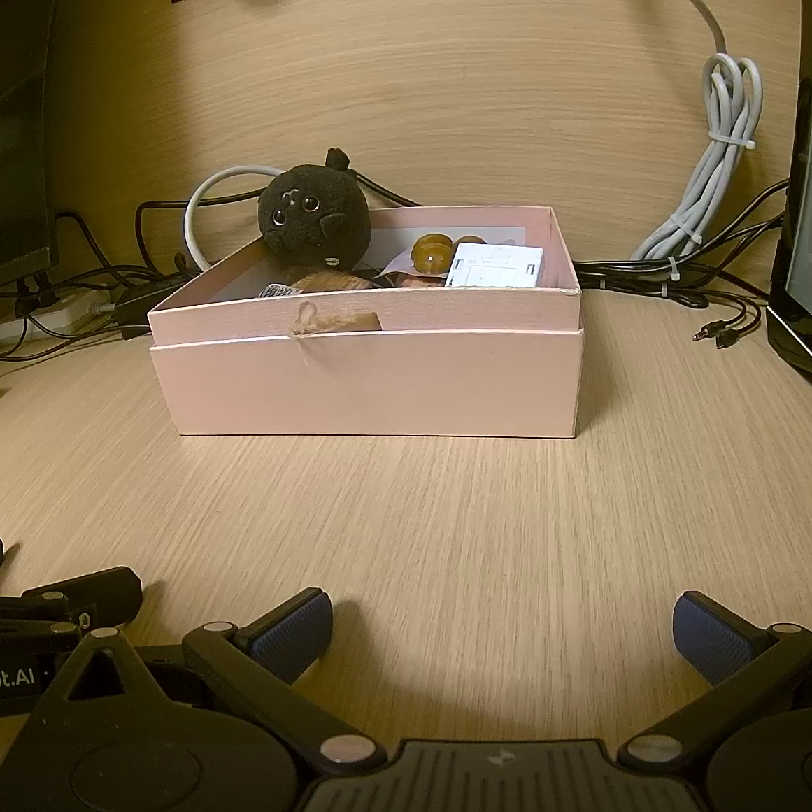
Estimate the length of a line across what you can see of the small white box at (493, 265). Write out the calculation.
Actual size: about 5.9 cm
Endpoints: (450, 265), (540, 265)
Size in pixels = 540 - 450 = 90 px
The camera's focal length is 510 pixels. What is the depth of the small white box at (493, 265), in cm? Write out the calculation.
Distance from the camera = focal length * actual size / size in pixels = 510 * 5.9 / 90 = 33.4 cm
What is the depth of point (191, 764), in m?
0.045
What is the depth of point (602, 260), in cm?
40.5
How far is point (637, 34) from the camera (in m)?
0.287
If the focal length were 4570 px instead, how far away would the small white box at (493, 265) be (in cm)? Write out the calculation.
Distance from the camera = focal length * actual size / size in pixels = 4570 * 5.9 / 90 = 299.6 cm
